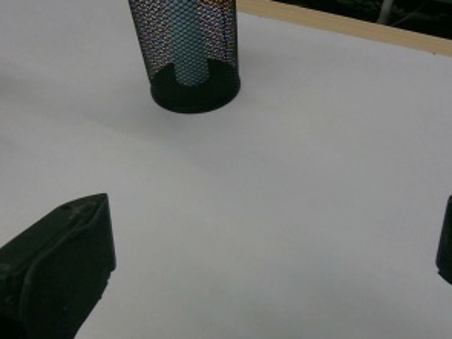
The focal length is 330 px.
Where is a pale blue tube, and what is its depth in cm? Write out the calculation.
Pixel: (187, 40)
Endpoints: (172, 44), (203, 39)
Size in pixels = √((203 - 172)² + (44 - 39)²) = 31 px
Physical size ≈ 2.3 cm
Distance = focal length × physical size / size in pixels = 330 × 2.3 / 31 = 24.5 cm
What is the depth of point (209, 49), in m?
0.25
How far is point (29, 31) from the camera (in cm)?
39.2
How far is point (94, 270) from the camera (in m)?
0.07
